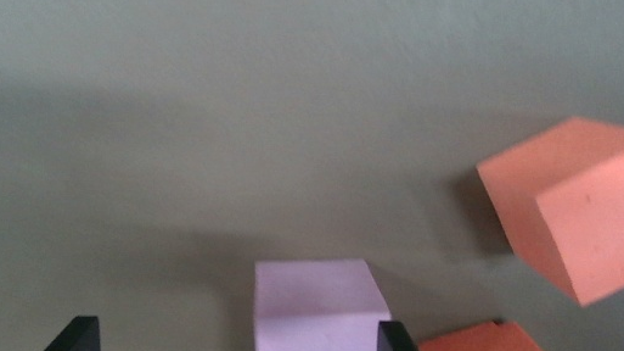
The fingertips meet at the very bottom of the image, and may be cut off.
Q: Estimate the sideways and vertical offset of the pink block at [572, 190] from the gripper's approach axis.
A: The gripper should go 14.2 cm to the right and 4.8 cm up.
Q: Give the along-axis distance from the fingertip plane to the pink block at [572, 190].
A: That'd be 4.4 cm.
